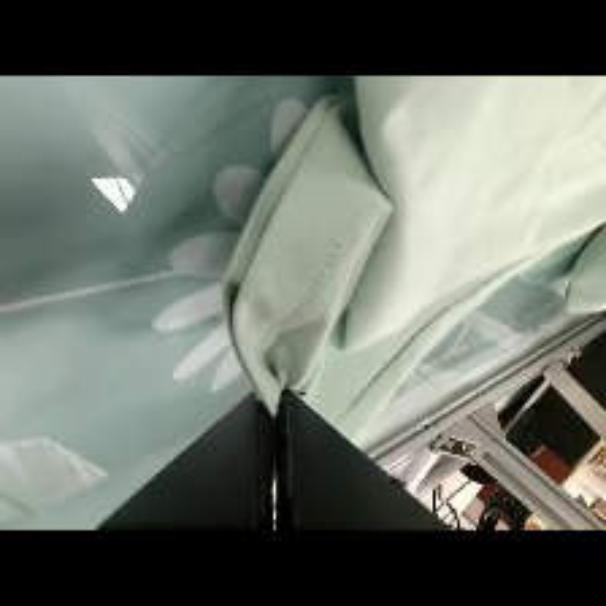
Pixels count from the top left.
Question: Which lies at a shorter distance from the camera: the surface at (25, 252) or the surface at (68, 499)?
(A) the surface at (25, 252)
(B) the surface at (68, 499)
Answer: A

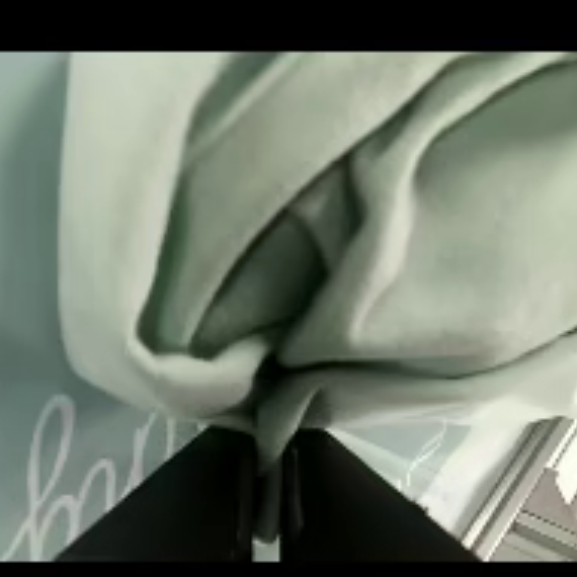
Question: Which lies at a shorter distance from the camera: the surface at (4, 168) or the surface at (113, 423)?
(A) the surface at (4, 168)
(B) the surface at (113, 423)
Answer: A

